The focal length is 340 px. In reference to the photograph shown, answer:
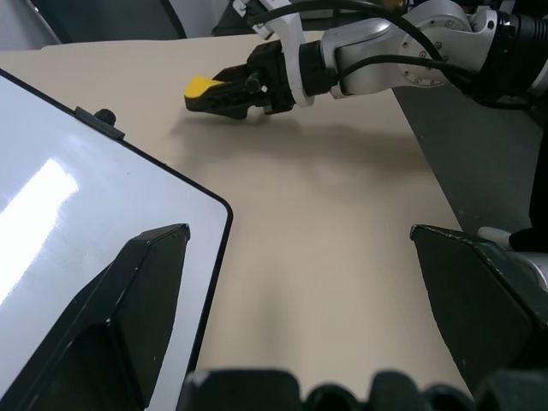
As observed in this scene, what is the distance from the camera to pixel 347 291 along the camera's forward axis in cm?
21.9

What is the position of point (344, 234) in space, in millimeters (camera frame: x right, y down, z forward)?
(52, 20, 252)

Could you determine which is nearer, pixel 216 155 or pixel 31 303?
pixel 31 303

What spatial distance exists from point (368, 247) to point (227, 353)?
0.120 meters

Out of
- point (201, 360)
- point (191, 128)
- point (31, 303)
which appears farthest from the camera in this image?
point (191, 128)

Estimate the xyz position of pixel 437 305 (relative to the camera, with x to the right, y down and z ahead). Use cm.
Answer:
(4.3, 2.6, 8.8)

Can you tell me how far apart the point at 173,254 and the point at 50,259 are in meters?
0.098

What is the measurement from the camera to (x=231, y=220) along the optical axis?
25.0 centimetres

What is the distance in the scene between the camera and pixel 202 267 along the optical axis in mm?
205

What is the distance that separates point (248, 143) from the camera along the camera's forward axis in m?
0.336

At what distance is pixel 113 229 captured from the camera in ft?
0.584

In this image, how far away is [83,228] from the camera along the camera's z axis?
168 millimetres

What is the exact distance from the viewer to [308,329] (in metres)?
0.202

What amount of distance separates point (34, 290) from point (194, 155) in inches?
8.12

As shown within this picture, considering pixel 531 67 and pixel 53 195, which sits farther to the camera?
pixel 531 67

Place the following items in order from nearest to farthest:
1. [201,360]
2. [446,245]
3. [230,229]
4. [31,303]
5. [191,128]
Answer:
[446,245] < [31,303] < [201,360] < [230,229] < [191,128]

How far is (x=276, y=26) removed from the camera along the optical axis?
0.853 feet

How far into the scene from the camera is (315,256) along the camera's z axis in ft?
0.780

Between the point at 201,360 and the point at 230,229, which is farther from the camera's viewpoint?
the point at 230,229

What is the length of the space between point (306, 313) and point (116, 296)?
16.3 cm

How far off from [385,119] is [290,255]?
7.86 inches

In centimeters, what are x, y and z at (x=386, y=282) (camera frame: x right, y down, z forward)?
(7.4, 4.9, 22.2)

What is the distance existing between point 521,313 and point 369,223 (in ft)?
0.658
